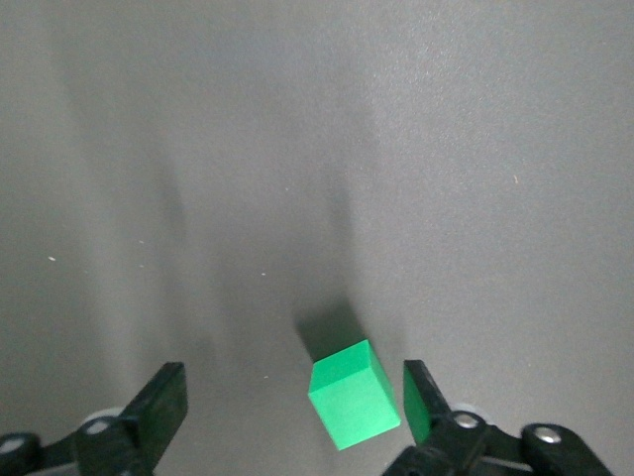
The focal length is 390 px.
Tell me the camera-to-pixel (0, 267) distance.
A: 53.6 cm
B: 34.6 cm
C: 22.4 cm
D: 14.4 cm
C: 22.4 cm

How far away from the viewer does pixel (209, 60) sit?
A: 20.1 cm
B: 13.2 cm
A: 20.1 cm

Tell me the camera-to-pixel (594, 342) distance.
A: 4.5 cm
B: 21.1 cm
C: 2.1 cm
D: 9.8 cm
B: 21.1 cm

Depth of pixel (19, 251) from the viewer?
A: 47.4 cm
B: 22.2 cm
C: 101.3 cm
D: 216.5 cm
B: 22.2 cm

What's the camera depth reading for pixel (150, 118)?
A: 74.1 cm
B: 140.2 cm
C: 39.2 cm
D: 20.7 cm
D: 20.7 cm

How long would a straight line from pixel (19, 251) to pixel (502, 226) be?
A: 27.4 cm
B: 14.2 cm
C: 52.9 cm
A: 27.4 cm

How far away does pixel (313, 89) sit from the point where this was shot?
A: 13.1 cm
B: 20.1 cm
B: 20.1 cm

